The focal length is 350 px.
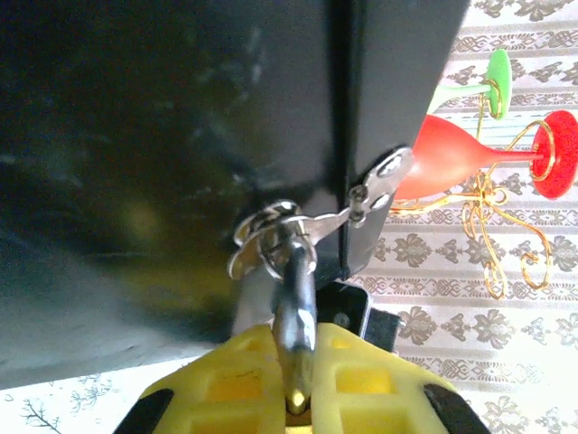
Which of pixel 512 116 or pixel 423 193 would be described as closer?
pixel 423 193

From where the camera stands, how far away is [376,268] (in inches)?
27.07

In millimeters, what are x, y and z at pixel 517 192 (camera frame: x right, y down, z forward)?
(453, -51, 702)

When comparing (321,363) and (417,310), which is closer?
(321,363)

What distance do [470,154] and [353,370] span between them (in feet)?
0.917

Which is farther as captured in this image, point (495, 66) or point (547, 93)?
point (547, 93)

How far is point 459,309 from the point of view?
0.644 m

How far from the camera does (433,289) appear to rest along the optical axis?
661 mm

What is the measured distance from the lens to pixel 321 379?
0.216 ft

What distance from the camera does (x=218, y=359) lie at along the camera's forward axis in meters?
0.075

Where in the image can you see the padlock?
[297, 326]

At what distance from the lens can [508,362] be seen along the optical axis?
605 millimetres

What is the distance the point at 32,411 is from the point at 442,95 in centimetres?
43.0

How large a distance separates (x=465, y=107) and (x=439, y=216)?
0.223m

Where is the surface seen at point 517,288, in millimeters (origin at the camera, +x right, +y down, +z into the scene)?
(416, 131, 643)

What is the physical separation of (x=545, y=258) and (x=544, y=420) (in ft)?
0.909

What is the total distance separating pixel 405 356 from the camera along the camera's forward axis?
0.628 metres

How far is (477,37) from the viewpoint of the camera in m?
0.540
